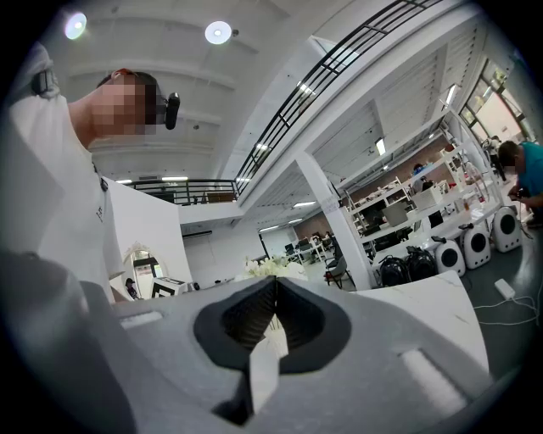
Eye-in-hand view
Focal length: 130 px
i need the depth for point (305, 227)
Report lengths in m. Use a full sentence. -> From the viewpoint of this photo, point (305, 227) is 6.302 m away.
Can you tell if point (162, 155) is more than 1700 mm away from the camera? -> yes
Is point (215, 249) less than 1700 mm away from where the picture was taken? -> no
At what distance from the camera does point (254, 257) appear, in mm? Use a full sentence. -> In camera coordinates, point (254, 257) has a depth of 4643 mm.
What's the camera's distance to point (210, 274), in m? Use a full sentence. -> The range from the camera to point (210, 274) is 3.499 m.
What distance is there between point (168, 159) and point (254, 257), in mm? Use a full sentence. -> The actual distance between point (168, 159) and point (254, 257) is close to 5583 mm.
